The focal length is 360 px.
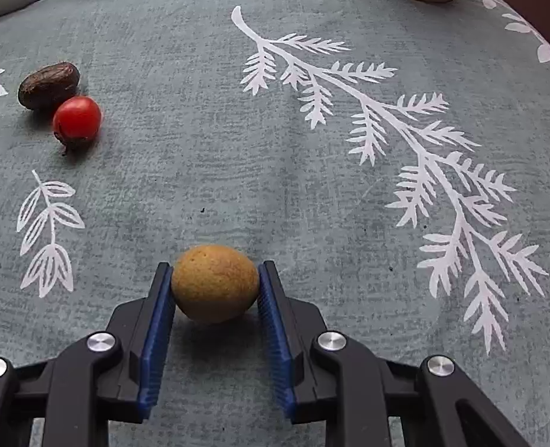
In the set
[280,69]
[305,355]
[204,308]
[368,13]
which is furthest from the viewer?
[368,13]

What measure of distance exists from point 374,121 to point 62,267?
0.542ft

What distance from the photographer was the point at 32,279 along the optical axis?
130mm

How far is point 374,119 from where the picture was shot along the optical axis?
0.181 m

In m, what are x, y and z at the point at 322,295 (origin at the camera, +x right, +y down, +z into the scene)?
(0.017, 0.026, 0.130)

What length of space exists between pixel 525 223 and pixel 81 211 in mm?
209

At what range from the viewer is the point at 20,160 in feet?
0.553

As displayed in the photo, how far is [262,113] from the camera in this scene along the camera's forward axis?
182mm

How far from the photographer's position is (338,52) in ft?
0.705

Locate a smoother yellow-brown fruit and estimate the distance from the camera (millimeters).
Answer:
(215, 284), 105 millimeters

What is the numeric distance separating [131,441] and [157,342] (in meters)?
0.049

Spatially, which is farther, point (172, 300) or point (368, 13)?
point (368, 13)

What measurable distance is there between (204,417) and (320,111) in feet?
0.499

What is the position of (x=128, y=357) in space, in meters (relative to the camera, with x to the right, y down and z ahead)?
(-0.032, 0.031, 0.074)

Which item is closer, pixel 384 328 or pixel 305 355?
pixel 305 355

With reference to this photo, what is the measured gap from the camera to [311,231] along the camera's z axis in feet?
0.478

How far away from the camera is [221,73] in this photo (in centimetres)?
20.4

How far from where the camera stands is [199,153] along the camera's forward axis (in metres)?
0.168
